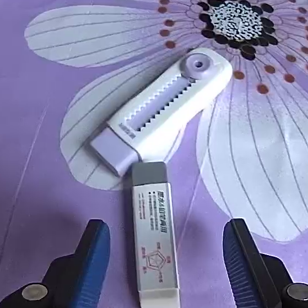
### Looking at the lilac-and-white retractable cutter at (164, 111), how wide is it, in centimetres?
3 centimetres

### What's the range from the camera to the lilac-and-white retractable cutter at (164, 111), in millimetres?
154 millimetres

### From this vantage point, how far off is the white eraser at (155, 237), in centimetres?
13 centimetres

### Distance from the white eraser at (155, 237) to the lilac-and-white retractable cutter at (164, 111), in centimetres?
6 centimetres

